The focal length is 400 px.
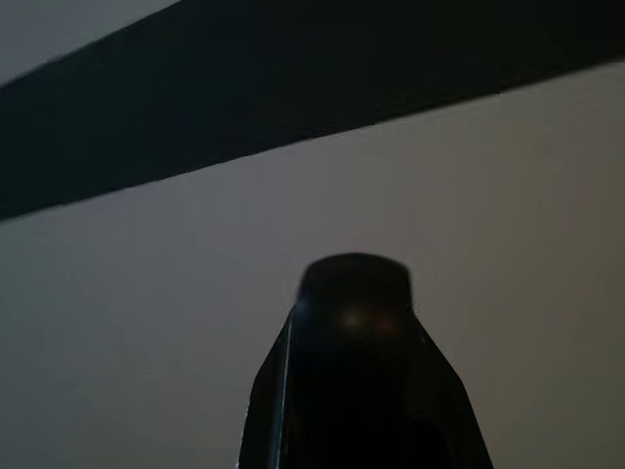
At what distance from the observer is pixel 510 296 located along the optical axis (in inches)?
13.05

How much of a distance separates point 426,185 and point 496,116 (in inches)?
2.96

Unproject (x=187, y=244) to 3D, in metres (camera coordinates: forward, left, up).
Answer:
(0.430, 0.135, -0.017)

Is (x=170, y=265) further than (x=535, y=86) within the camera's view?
Yes

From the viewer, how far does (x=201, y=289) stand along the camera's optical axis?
1.416 ft

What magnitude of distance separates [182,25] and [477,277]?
36.3 centimetres

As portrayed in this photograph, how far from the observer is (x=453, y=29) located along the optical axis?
12.16 inches

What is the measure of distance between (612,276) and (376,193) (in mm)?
195

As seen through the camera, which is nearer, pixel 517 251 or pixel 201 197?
pixel 517 251

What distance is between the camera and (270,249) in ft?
1.299

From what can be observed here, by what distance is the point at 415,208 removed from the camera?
345mm

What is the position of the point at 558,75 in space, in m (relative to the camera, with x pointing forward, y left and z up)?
(0.290, -0.181, 0.113)

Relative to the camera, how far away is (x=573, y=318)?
12.58 inches

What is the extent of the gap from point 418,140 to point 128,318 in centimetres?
38.7

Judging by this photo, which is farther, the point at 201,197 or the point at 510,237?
the point at 201,197

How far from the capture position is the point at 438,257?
343 mm

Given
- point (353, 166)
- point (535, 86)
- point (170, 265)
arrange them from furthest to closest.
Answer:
point (170, 265) → point (353, 166) → point (535, 86)

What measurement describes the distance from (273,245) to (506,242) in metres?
0.210

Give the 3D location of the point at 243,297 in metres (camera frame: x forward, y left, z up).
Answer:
(0.415, 0.072, -0.072)

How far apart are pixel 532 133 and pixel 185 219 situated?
0.337m

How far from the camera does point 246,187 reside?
0.395m

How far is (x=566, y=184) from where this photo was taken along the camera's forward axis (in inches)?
11.90

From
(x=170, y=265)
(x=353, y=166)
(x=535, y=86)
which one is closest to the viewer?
(x=535, y=86)
